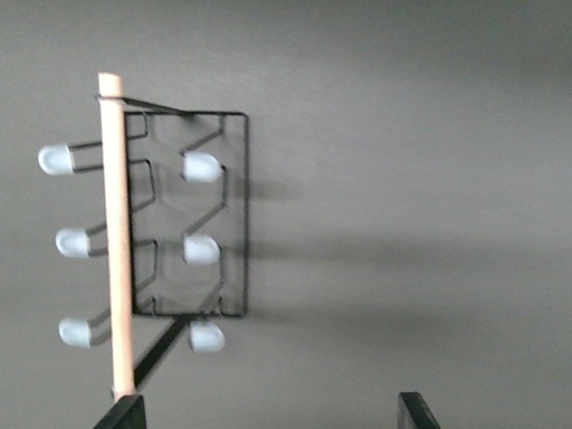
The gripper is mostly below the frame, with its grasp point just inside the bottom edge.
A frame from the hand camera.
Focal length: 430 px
Q1. Is the rack at [231, 209] less than 70 cm from the gripper's fingertips?
A1. yes

